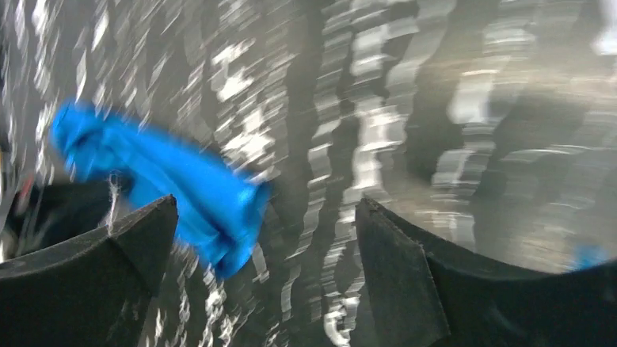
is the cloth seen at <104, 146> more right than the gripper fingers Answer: No.
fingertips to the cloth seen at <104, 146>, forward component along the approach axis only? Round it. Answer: Roughly 0.17 m.
